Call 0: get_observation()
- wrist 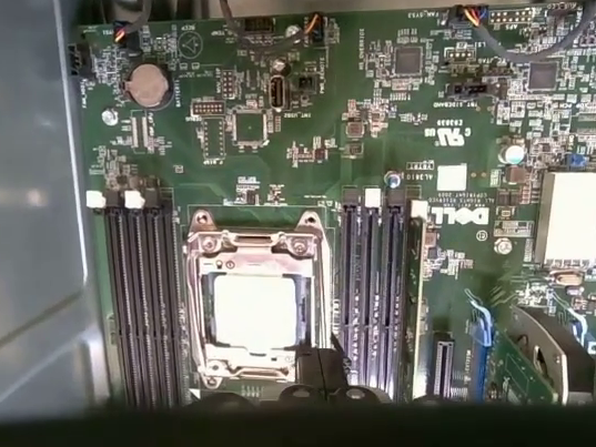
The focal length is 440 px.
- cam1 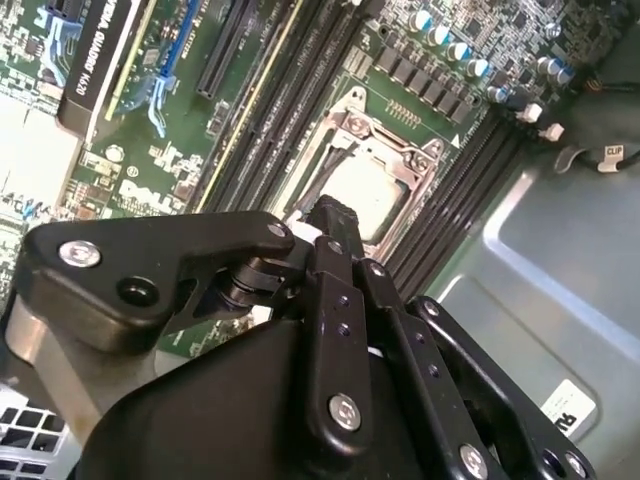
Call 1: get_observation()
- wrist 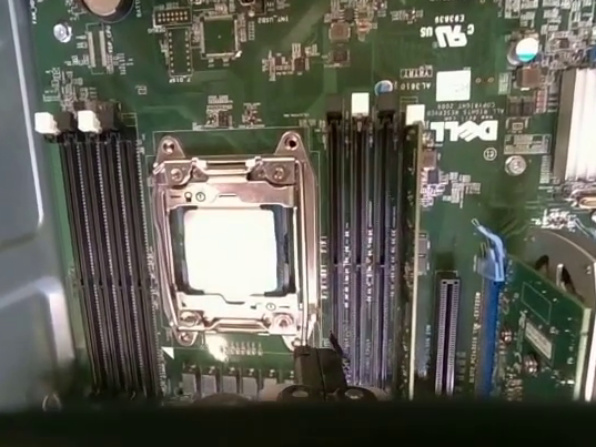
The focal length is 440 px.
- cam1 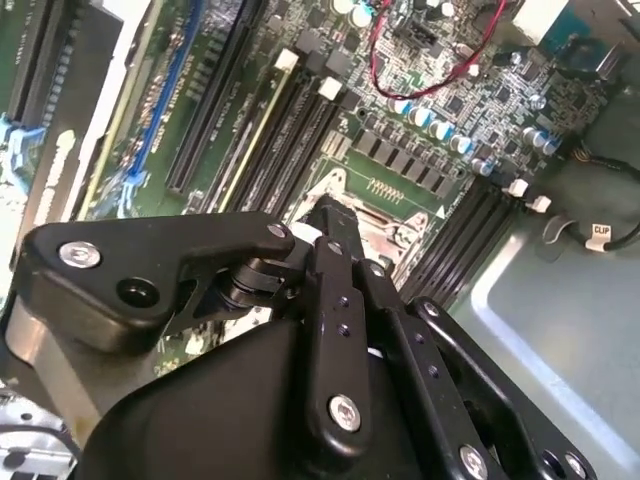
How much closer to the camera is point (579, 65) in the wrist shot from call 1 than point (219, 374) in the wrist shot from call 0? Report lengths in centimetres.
6.4
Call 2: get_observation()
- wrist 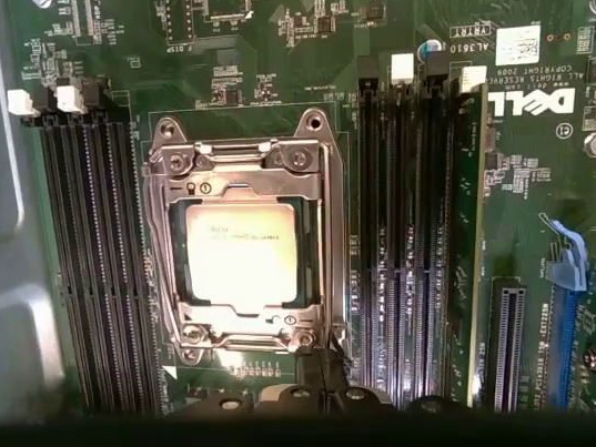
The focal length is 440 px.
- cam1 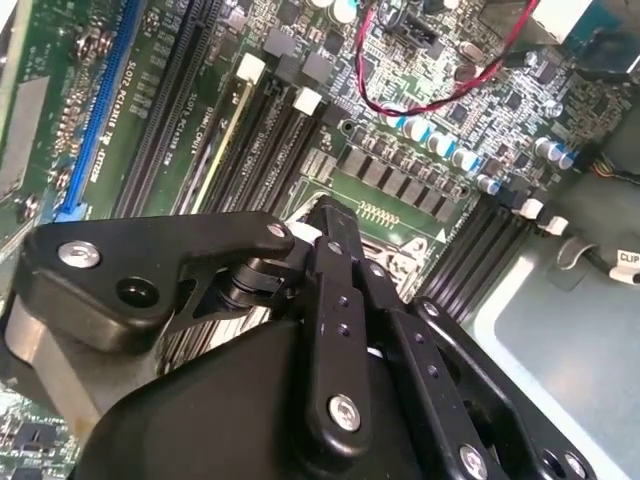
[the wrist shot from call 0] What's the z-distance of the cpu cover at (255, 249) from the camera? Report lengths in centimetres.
22.0
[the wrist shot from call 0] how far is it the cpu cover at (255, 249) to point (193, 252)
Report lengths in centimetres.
3.4
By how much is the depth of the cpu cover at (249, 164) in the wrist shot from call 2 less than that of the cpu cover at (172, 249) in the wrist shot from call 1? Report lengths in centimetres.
4.4
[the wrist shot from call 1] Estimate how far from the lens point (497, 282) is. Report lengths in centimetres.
18.4
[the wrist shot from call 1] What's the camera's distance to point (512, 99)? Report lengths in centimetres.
17.9
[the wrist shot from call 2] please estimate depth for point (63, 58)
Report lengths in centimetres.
16.6
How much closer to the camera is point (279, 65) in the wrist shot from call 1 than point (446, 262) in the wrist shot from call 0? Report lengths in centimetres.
3.3
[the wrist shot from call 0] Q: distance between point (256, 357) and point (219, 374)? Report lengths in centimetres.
2.5
